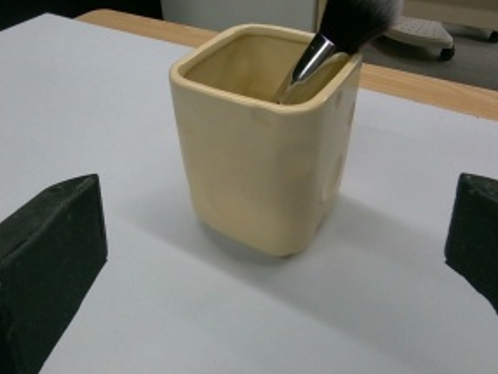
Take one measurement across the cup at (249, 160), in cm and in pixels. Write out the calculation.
Physical span ≈ 12.7 cm
Edge pixels: (237, 238), (272, 27)
Span in the image = √((272 - 237)² + (238 - 27)²) = 214 px
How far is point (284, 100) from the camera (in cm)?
20.5
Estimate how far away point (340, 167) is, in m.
0.230
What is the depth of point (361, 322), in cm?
19.8
